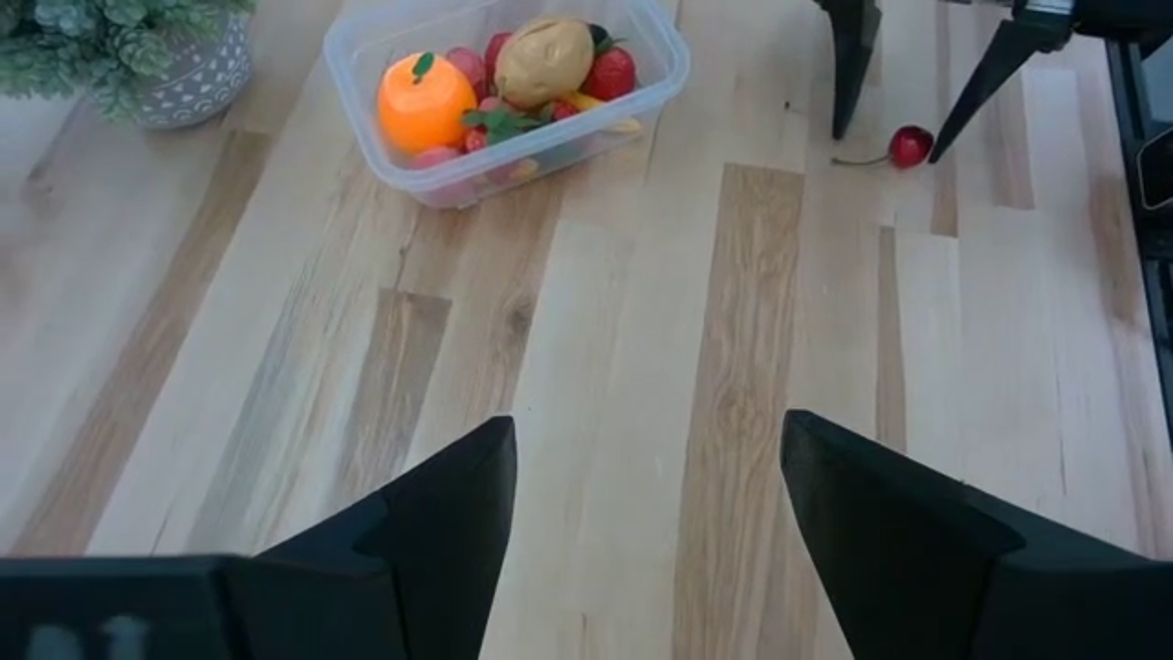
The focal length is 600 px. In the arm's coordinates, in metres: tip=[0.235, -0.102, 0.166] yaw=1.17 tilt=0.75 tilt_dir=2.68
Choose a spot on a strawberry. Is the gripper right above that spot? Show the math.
Strawberry: pixel (609, 83)
Going straight down, the gripper lands at: (594, 530)
Gap right in the picture ≈ 0.008 m
Gap up in the picture ≈ 0.239 m
Picture right, in the arm's axes = (cos(yaw), sin(yaw)) = (cos(1.17), sin(1.17)) = (0.390, 0.921)
Picture up, in the arm's axes = (-sin(yaw), cos(yaw)) = (-0.921, 0.390)
Move = gap right · picture right + gap up · picture up = 0.008 · (0.390, 0.921) + 0.239 · (-0.921, 0.390) = (-0.217, 0.101) m
Target = tip + move = (0.235, -0.102) + (-0.217, 0.101) = (0.018, -0.001) m
Length of the move = √((-0.217)² + 0.101²) = 0.239 m
Lined up (within 0.02 m)? 0.239 ≥ 0.02, so no
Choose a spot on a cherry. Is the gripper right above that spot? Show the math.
Cherry: pixel (909, 147)
Going straight down, the gripper lands at: (594, 530)
Gap right in the picture ≈ 0.177 m
Gap up in the picture ≈ 0.201 m
Picture right, in the arm's axes = (cos(yaw), sin(yaw)) = (cos(1.17), sin(1.17)) = (0.390, 0.921)
Picture up, in the arm's axes = (-sin(yaw), cos(yaw)) = (-0.921, 0.390)
Move = gap right · picture right + gap up · picture up = 0.177 · (0.390, 0.921) + 0.201 · (-0.921, 0.390) = (-0.116, 0.241) m
Target = tip + move = (0.235, -0.102) + (-0.116, 0.241) = (0.119, 0.139) m
Length of the move = √((-0.116)² + 0.241²) = 0.267 m
Lined up (within 0.02 m)? 0.267 ≥ 0.02, so no
